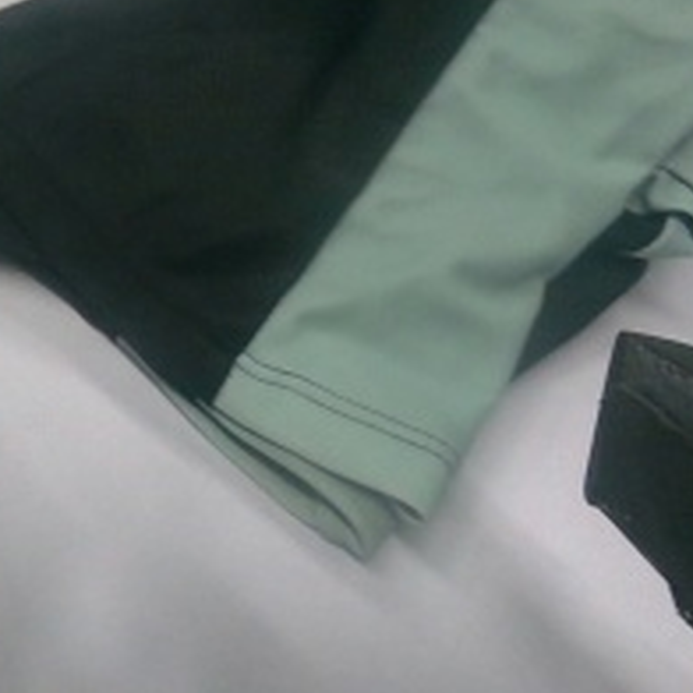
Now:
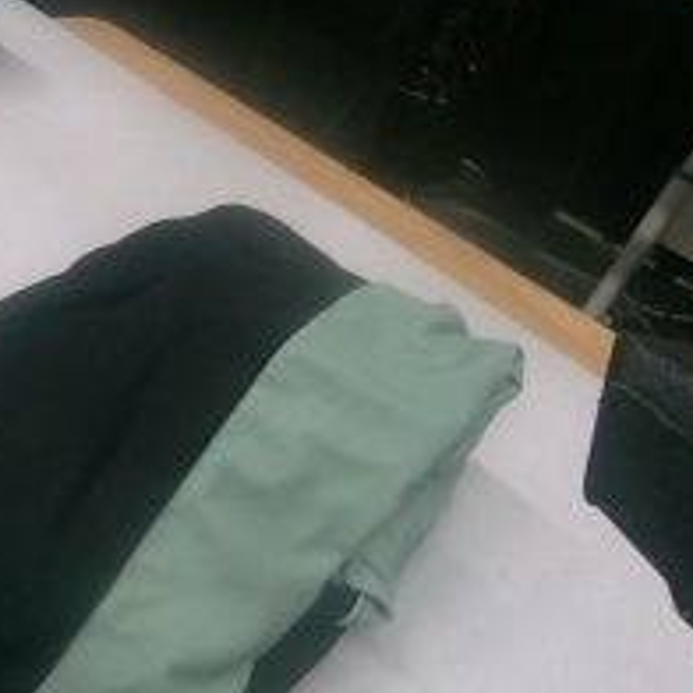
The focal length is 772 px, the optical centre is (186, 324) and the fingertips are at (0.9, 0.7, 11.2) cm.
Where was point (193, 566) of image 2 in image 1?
[466, 166]
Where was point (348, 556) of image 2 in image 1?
[654, 169]
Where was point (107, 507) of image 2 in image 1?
[353, 102]
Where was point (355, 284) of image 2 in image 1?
out of view
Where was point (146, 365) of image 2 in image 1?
out of view
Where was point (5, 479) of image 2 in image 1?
[223, 82]
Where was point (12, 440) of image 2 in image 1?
[226, 46]
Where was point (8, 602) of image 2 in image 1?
[245, 200]
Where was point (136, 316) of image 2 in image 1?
out of view
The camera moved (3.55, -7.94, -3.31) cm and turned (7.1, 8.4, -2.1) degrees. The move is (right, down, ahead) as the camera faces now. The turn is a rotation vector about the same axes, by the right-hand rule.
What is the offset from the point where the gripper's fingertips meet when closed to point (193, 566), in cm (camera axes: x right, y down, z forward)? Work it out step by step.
In image 1: (466, 166)
Lens distortion: small
Corrected for the turn = (466, 166) rotated by (-7.1, -8.4, 2.1) degrees = (344, 276)
Shift in y = 276 - 566 = -290 px
Pixels from centre = 276 - 324 = -48 px
Depth = (focal length * move down - pixels from centre * move ahead) / shift = (772 * (-7.94) - (-48) * (-3.31)) / (-290) = (-6129.68 - 158.88) / (-290) = -6288.56 / (-290) = 21.7 cm
Right of the camera = (x - centre x) * depth / focal length = (193 - 186) * 21.7 / 772 = 0.2 cm
Down from the camera = (y - centre y) * depth / focal length = (566 - 324) * 21.7 / 772 = 6.8 cm
From the fingertips = (right, down, depth) - fingertips = (0.2, 6.8, 21.7) - (0.9, 0.7, 11.2) = (-0.7, 6.1, 10.5) cm
If I closed now, would that point be between the fingertips? no
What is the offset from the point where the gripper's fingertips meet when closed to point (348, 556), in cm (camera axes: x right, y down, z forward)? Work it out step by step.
In image 1: (654, 169)
Lens distortion: small
Corrected for the turn = (654, 169) rotated by (-7.1, -8.4, 2.1) degrees = (508, 288)
Shift in y = 288 - 556 = -268 px
Pixels from centre = 288 - 324 = -36 px
Depth = (focal length * move down - pixels from centre * move ahead) / shift = (772 * (-7.94) - (-36) * (-3.31)) / (-268) = (-6129.68 - 119.16) / (-268) = -6248.84 / (-268) = 23.3 cm
Right of the camera = (x - centre x) * depth / focal length = (348 - 186) * 23.3 / 772 = 4.9 cm
Down from the camera = (y - centre y) * depth / focal length = (556 - 324) * 23.3 / 772 = 7.0 cm
From the fingertips = (right, down, depth) - fingertips = (4.9, 7.0, 23.3) - (0.9, 0.7, 11.2) = (4.0, 6.3, 12.1) cm
If I closed now, would that point be between the fingertips? no
